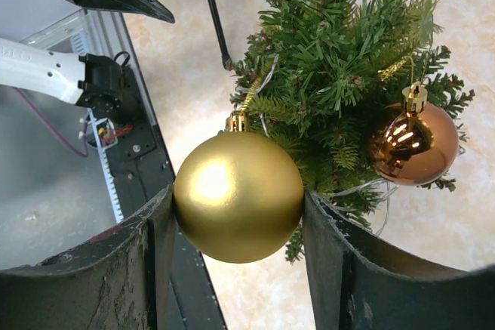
Operator: Quick check: width of the copper bauble at column 413, row 145?
[A] 16 mm
[B] 9 mm
[C] 45 mm
[D] 27 mm
Robot: C
Operator: In three-dimensional space, how far apart are the copper bauble at column 413, row 145 and the gold bauble at column 237, row 183?
[A] 97 mm
[B] 284 mm
[C] 139 mm
[D] 199 mm
Robot: A
Operator: Guess how far the gold bauble at column 237, row 183 is from the lens.
[A] 267 mm
[B] 123 mm
Robot: B
Operator: Width across the gold bauble at column 237, row 183, please.
[A] 95 mm
[B] 15 mm
[C] 52 mm
[D] 28 mm
Robot: C
Operator: Camera distance of the copper bauble at column 413, row 145?
[A] 163 mm
[B] 280 mm
[C] 55 mm
[D] 95 mm
Robot: A
